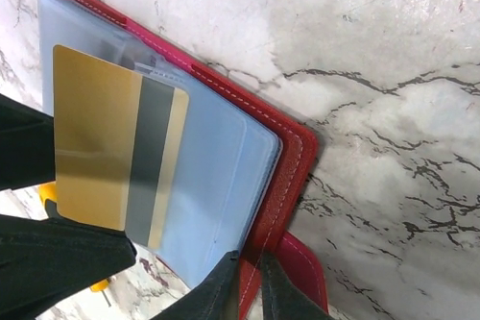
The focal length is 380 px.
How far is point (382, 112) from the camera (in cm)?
10.8
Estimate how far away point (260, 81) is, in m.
0.129
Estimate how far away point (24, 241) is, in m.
0.112
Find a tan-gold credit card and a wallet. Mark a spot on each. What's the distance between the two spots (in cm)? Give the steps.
Tan-gold credit card: at (120, 119), depth: about 15.5 cm
Wallet: at (269, 236), depth: about 14.6 cm
Gap across the image: about 7.8 cm
Depth gap = 15.5 - 14.6 = 0.9 cm
Distance = sqrt(gap across the image^2 + depth gap^2) = sqrt(7.8^2 + 0.9^2) = 7.9 cm
